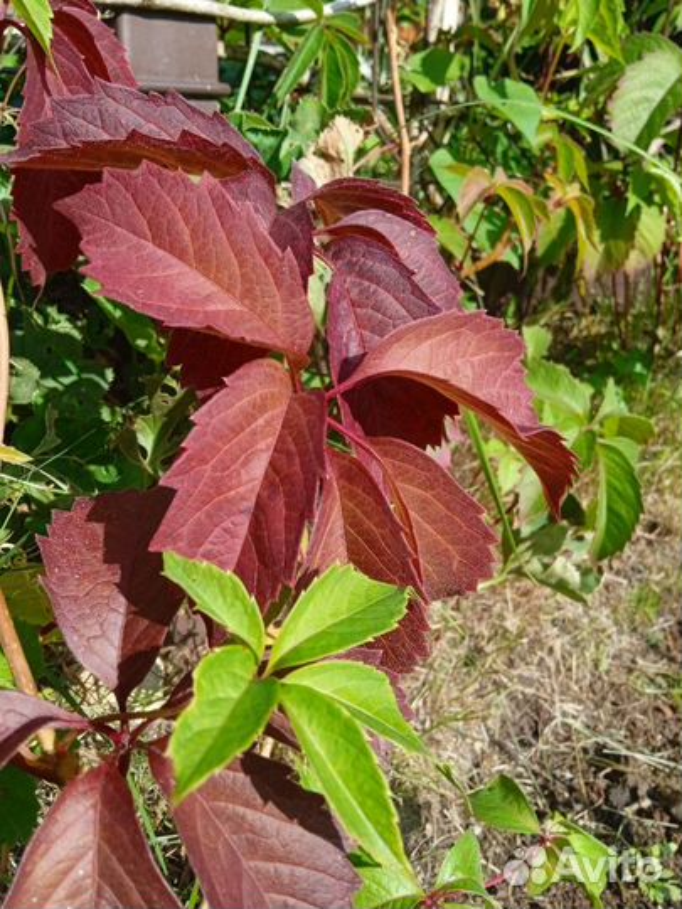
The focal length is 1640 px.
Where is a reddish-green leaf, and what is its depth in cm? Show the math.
Pixel: (248, 478)
Edge pixels: (228, 569), (275, 362)
Size in the image = sqrt((275 - 228)^2 + (569 - 362)^2) = 212 px
Real size ≈ 7.7 cm
Depth = focal length * real size / size in the image = 1640 * 7.7 / 212 = 59.6 cm
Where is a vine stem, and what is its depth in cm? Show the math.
Pixel: (398, 100)
Edge pixels: (389, 7), (408, 194)
Size in the image = sqrt((408 - 389)^2 + (194 - 7)^2) = 188 px
Real size ≈ 11.8 cm
Depth = focal length * real size / size in the image = 1640 * 11.8 / 188 = 102.9 cm
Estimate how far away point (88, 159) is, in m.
0.628
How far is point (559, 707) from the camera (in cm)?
104.8
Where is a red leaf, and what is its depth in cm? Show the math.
Pixel: (132, 135)
Edge pixels: (24, 128), (253, 148)
Size in the image = sqrt((253 - 24)^2 + (148 - 128)^2) = 230 px
Real size ≈ 9.0 cm
Depth = focal length * real size / size in the image = 1640 * 9.0 / 230 = 64.2 cm
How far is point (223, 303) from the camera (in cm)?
59.8
